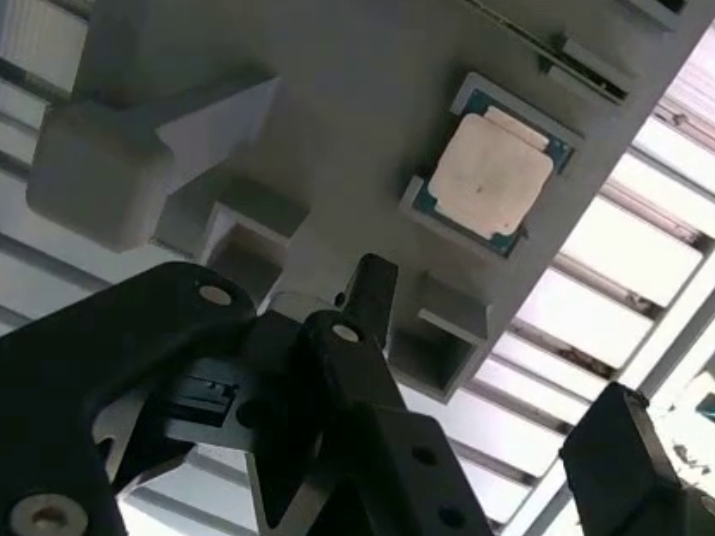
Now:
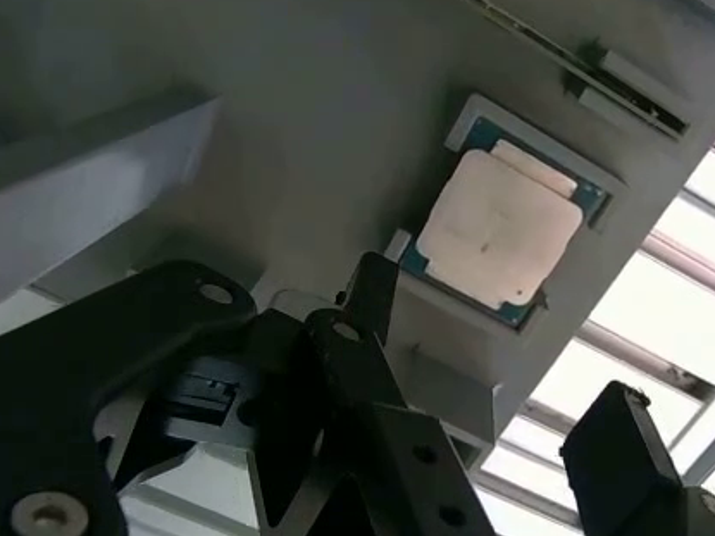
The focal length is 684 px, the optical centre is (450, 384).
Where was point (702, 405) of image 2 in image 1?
[652, 324]
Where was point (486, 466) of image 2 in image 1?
[481, 374]
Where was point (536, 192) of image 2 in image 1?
[518, 146]
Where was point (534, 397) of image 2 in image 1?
[521, 316]
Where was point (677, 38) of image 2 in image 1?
[622, 31]
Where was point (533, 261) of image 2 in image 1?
[516, 200]
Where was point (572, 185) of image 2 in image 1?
[545, 141]
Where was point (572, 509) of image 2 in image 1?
[552, 414]
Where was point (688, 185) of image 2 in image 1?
[635, 143]
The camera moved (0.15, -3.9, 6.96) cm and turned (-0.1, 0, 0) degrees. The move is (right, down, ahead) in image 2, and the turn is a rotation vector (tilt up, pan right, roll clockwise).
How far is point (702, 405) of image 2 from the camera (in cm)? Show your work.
Same point in image 1: (652, 324)
Lens distortion: small
Without the rotation = (652, 324) rotated by (0.1, 0, 0) degrees = (652, 323)
Disparity in y = 323 − 405 = -82 px
Pixels from centre = 323 − 384 = -61 px
Depth = (focal length × move down − pixels from centre × move ahead) ÷ disparity = (684 × (-3.9) − (-61) × 6.96) ÷ (-82) = (-2667.6 − (-424.56)) ÷ (-82) = -2243.04 ÷ (-82) = 27.4 cm
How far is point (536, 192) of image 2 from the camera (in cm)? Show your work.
Same point in image 1: (518, 146)
Lens distortion: small
Without the rotation = (518, 146) rotated by (0.1, 0, 0) degrees = (518, 145)
Disparity in y = 145 − 192 = -47 px
Pixels from centre = 145 − 384 = -239 px
Depth = (focal length × move down − pixels from centre × move ahead) ÷ disparity = (684 × (-3.9) − (-239) × 6.96) ÷ (-47) = (-2667.6 − (-1663.44)) ÷ (-47) = -1004.16 ÷ (-47) = 21.4 cm
